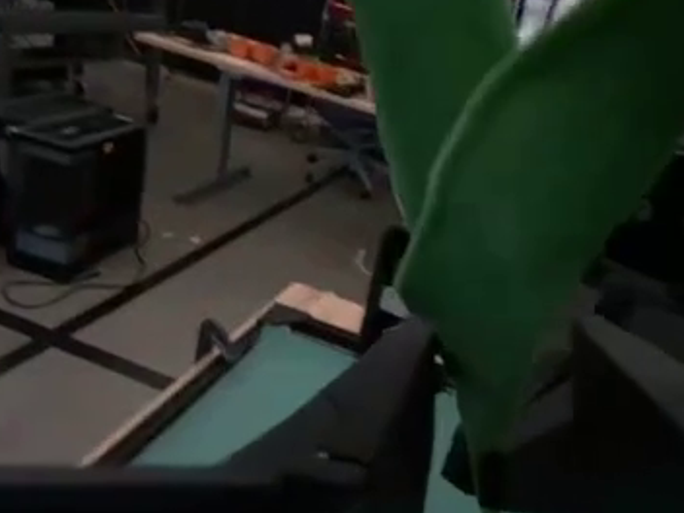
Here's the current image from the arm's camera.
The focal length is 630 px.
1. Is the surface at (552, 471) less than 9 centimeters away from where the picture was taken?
Nope.
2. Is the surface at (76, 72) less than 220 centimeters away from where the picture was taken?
Nope.
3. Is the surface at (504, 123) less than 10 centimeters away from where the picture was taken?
Yep.
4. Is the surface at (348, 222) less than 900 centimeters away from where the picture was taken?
Yep.
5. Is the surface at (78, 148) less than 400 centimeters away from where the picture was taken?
Yep.
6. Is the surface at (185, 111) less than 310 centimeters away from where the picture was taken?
Nope.
